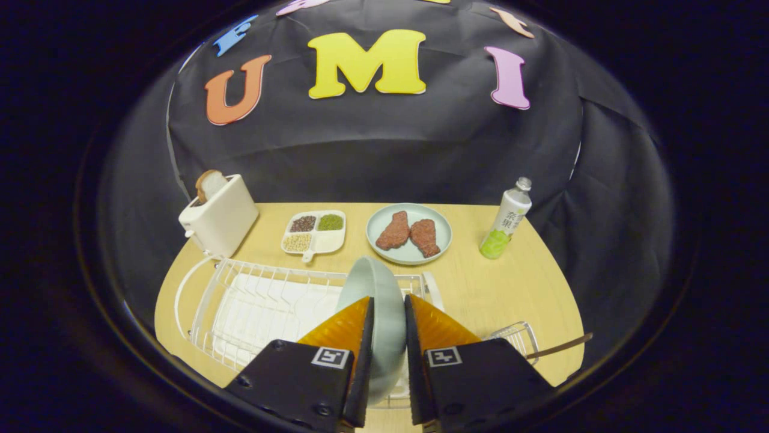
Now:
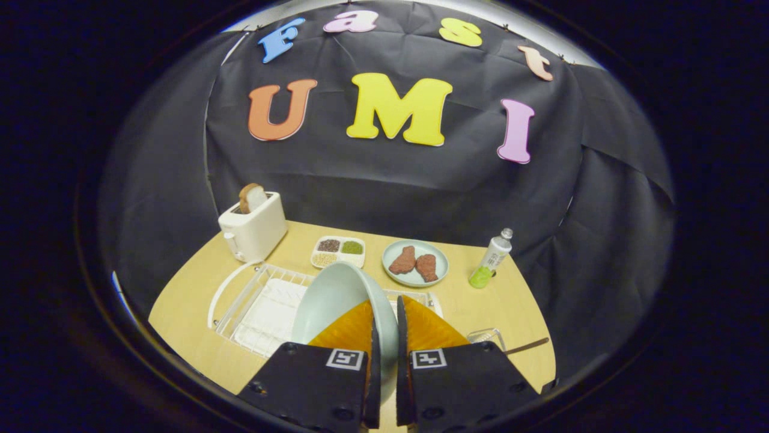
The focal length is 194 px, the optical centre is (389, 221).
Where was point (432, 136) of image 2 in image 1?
[410, 83]
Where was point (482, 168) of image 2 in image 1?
[477, 114]
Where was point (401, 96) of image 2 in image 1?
[366, 49]
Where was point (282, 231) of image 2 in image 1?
[252, 217]
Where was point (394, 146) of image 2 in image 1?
[367, 101]
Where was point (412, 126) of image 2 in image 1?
[384, 76]
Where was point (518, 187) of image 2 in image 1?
[521, 137]
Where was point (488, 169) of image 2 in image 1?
[483, 115]
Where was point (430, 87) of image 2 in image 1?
[399, 36]
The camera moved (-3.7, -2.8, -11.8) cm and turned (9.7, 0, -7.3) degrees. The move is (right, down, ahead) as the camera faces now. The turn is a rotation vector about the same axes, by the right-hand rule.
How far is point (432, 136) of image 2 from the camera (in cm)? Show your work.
In image 1: (410, 83)
Lens distortion: too large to triangulate
Depth ≈ 59.2 cm
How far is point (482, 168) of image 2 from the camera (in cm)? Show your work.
In image 1: (477, 114)
Lens distortion: too large to triangulate
Depth ≈ 63.0 cm
